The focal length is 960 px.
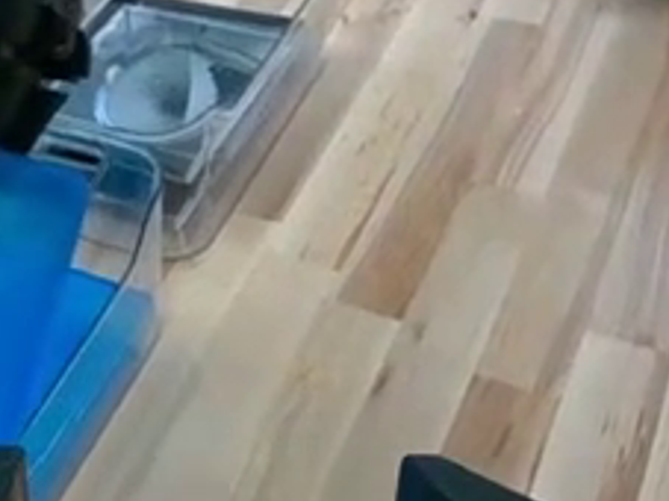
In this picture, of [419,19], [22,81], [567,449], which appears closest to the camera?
[22,81]

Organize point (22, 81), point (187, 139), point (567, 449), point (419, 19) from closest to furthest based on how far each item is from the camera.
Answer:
point (22, 81), point (567, 449), point (187, 139), point (419, 19)

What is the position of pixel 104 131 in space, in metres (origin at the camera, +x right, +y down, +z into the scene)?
(-0.144, -0.075, 0.589)

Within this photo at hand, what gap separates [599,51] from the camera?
28.12 inches

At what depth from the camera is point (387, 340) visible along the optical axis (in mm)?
530

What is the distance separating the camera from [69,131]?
0.573 m

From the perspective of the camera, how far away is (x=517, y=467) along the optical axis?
0.479m

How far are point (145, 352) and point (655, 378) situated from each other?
26.4cm

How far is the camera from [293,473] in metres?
0.469

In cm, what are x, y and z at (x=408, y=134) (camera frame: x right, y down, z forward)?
(4.4, -7.4, 64.9)

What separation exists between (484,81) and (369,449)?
308mm

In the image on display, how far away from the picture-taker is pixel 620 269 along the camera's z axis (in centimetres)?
57.2

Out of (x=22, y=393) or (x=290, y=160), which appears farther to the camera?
(x=290, y=160)

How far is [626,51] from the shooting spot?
714 millimetres

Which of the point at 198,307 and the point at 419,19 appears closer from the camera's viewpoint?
the point at 198,307

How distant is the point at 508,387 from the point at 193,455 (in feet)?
0.543

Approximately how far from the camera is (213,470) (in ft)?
1.536

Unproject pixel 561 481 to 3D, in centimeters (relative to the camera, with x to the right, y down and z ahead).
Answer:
(10.5, 11.1, 47.6)

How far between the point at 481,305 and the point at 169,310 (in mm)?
173

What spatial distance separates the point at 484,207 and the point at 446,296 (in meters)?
0.076

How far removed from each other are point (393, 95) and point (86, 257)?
245 millimetres

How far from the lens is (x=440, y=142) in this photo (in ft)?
2.115
